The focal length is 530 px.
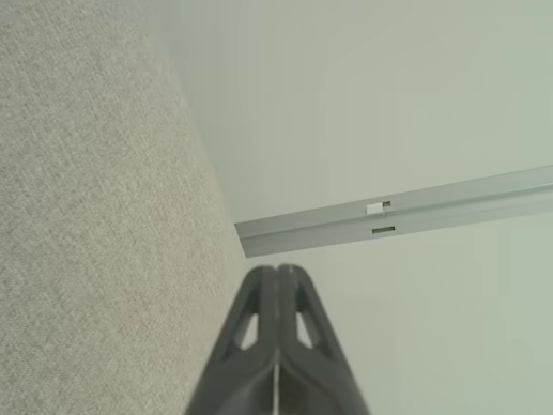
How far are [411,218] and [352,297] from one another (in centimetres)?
17.6

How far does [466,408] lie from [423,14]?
28.50 inches

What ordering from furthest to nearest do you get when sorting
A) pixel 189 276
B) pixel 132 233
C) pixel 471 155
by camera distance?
pixel 471 155
pixel 189 276
pixel 132 233

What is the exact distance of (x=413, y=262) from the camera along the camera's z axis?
32.92 inches

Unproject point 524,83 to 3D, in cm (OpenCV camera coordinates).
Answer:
(31.6, -15.7, 68.5)

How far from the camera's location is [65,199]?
0.756 ft

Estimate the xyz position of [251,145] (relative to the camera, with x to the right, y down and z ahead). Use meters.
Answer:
(-0.035, -0.088, 0.758)

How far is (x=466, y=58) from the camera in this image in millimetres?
676

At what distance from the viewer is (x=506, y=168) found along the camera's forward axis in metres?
0.744

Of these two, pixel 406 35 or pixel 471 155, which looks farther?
pixel 471 155

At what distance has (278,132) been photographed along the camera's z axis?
2.439 feet

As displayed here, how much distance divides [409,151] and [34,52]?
1.935 ft

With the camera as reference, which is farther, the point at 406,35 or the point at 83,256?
the point at 406,35

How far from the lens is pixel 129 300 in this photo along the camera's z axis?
10.32 inches

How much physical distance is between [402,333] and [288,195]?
0.335 meters

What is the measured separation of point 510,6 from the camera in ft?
2.108

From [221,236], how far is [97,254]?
0.595ft

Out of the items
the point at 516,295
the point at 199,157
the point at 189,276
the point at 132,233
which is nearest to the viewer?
the point at 132,233

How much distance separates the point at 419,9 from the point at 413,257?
36.8 cm

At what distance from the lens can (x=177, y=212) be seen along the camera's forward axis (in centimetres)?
34.2

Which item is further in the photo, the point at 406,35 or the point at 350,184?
the point at 350,184

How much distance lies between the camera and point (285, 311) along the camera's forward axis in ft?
0.275

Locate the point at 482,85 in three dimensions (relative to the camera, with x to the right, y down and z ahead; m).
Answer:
(0.266, -0.157, 0.692)
